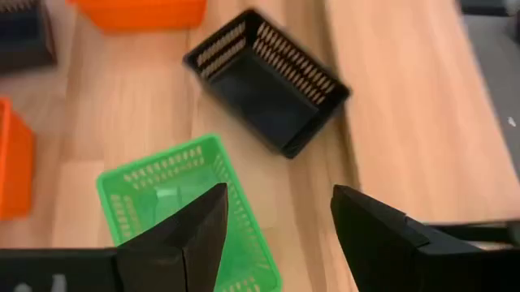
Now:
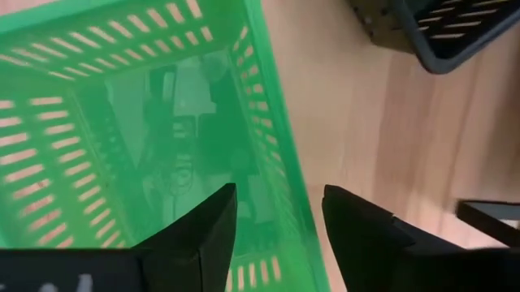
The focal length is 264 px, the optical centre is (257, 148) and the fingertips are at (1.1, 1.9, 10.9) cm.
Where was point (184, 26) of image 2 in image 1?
[193, 158]
